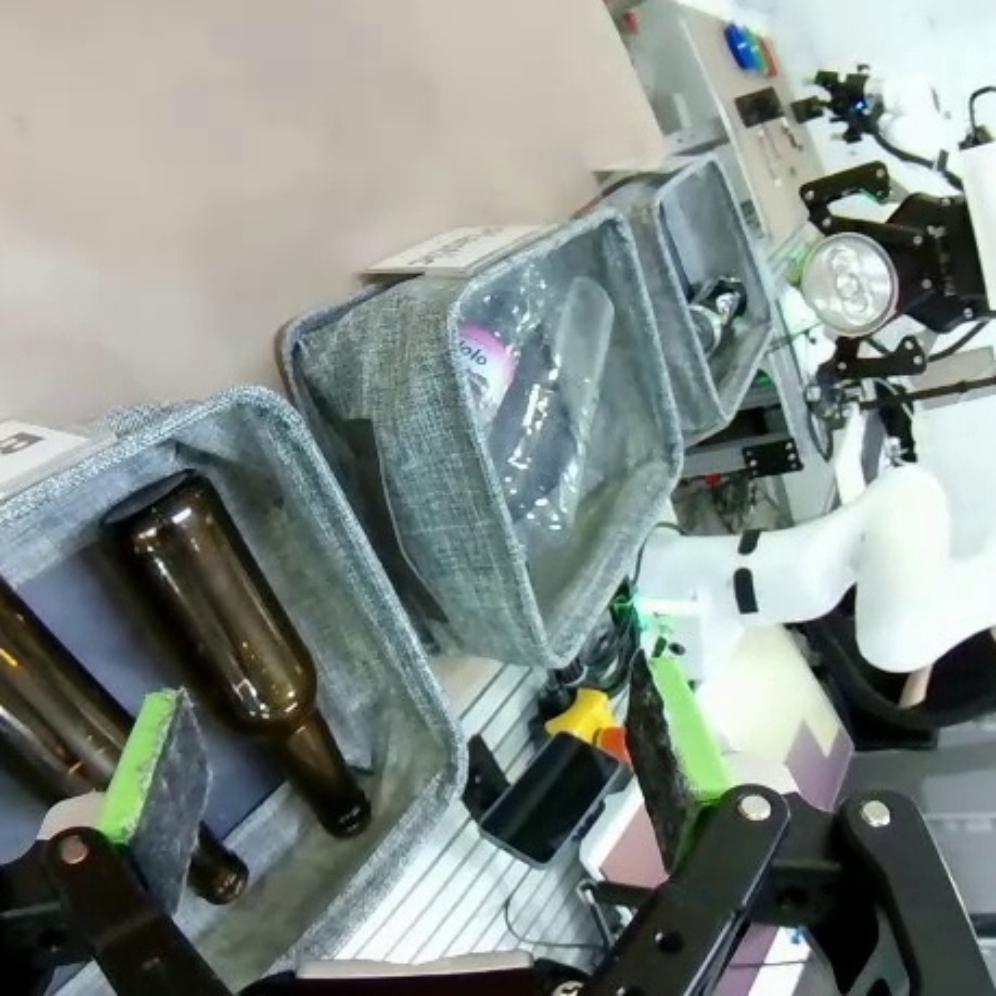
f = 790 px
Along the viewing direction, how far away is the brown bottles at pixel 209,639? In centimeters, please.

33.3 centimeters

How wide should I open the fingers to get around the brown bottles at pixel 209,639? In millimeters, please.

47 millimeters

